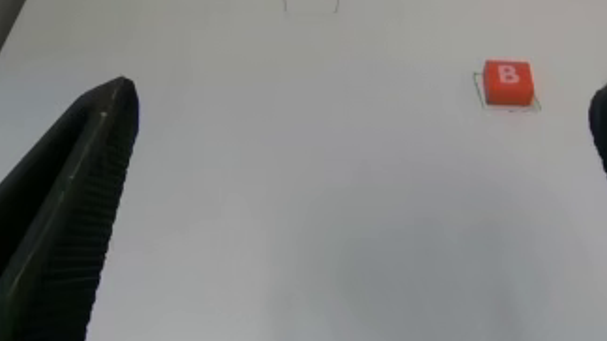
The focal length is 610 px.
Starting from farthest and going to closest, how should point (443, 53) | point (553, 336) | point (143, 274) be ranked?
1. point (443, 53)
2. point (143, 274)
3. point (553, 336)

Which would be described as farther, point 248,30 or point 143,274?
point 248,30

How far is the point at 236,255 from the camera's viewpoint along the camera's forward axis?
1.143 ft

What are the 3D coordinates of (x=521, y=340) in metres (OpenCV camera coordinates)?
(0.110, 0.085, 0.310)

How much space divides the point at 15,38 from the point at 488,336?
0.411 m

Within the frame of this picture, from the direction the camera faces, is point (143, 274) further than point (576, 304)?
Yes

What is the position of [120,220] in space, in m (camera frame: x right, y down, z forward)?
(-0.109, 0.029, 0.366)

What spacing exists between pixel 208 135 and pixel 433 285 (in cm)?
17.5

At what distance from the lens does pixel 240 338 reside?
0.318m

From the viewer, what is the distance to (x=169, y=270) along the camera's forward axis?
344mm

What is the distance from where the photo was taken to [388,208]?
1.191 feet

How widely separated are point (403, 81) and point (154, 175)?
0.184 m

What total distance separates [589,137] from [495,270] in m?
0.124

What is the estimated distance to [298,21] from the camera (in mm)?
476

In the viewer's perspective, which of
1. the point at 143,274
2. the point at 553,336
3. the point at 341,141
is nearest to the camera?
the point at 553,336

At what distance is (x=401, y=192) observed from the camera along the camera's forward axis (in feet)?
1.216

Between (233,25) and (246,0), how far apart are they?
33 mm

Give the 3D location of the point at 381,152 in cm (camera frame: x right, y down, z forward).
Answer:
(5.0, -1.2, 38.9)

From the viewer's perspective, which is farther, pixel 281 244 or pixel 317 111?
pixel 317 111

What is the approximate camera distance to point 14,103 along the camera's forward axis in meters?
0.432

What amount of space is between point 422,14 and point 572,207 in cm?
19.8

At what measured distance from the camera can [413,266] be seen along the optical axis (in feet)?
1.109

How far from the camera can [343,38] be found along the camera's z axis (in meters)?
0.461
